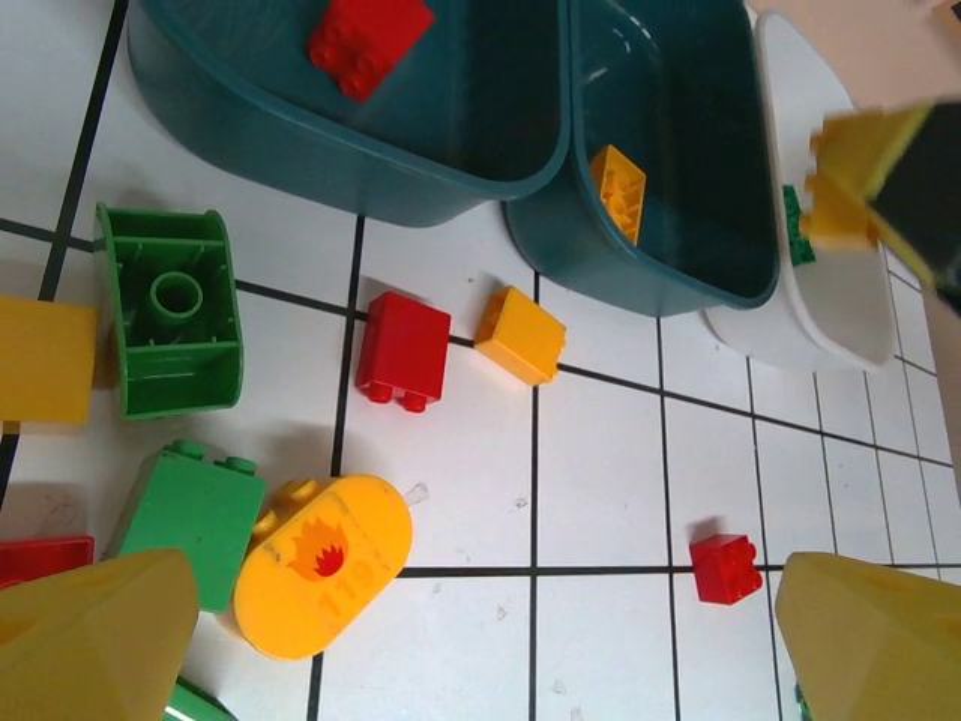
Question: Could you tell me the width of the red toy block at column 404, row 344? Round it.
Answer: 3 centimeters

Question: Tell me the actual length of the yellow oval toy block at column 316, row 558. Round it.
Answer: 6 centimeters

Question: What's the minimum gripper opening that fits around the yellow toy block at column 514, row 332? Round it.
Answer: 4 centimeters

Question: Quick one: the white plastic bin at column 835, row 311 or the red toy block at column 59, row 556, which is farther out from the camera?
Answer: the white plastic bin

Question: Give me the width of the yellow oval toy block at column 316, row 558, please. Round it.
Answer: 4 centimeters

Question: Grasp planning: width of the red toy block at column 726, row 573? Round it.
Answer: 3 centimeters

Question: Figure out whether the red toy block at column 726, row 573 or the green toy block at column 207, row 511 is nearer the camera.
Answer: the green toy block

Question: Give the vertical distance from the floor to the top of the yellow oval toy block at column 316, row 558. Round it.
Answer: 3 centimeters

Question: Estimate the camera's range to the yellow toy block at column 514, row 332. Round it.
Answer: 27 centimeters

